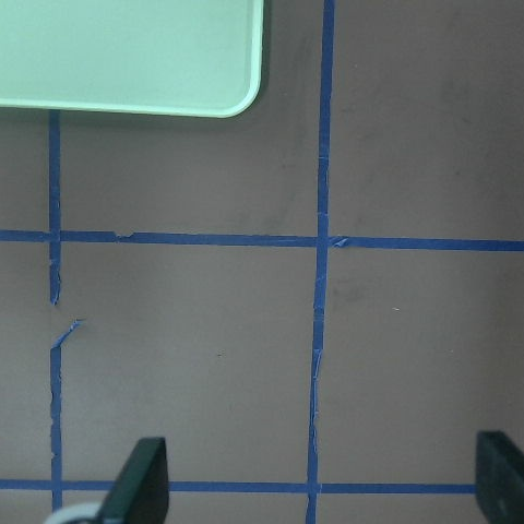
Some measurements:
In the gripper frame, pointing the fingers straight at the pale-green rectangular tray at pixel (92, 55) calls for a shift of 7.1 inches left and 8.2 inches up.
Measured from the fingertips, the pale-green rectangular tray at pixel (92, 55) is 16.1 inches away.
